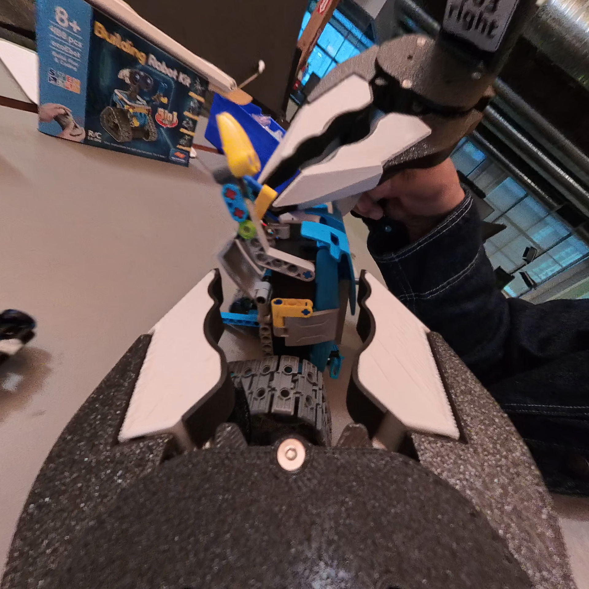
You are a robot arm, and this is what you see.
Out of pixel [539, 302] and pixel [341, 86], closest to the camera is pixel [341, 86].
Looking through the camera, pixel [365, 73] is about 157 mm away.
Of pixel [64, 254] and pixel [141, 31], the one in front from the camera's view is pixel [64, 254].
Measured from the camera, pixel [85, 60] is 254 mm away.
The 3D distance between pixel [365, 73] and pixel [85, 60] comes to 295 mm.
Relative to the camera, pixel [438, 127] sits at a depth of 142 mm.
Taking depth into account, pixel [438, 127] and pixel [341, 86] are 64 mm apart.
